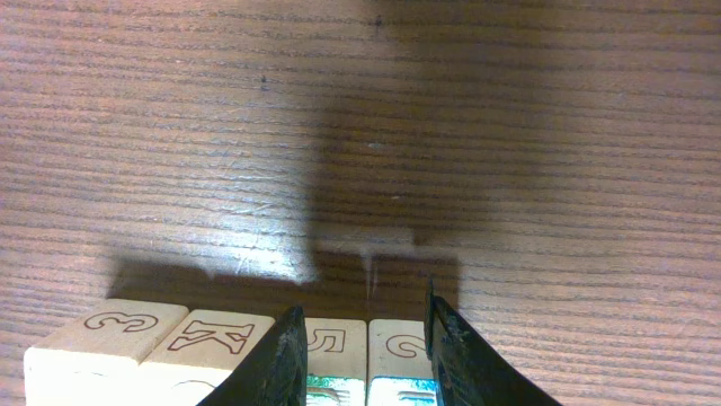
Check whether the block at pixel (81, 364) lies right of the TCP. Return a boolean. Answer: False
